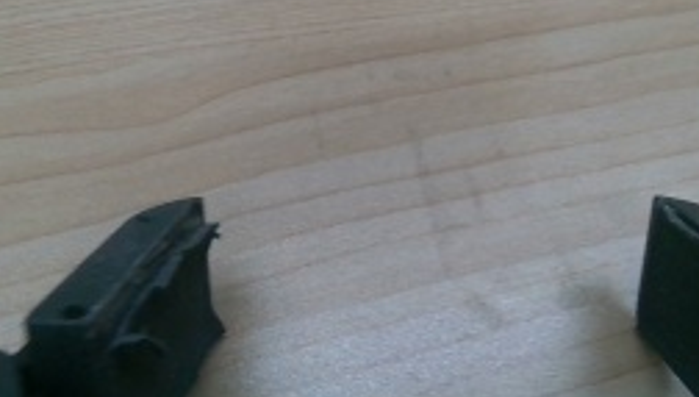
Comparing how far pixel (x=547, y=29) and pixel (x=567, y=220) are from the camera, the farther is pixel (x=547, y=29).
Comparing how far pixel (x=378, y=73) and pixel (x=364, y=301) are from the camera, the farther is pixel (x=378, y=73).
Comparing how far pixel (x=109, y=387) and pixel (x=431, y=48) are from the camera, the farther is pixel (x=431, y=48).
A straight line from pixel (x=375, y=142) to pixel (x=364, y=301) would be 1.3 inches long.
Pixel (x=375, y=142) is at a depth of 4.9 inches.
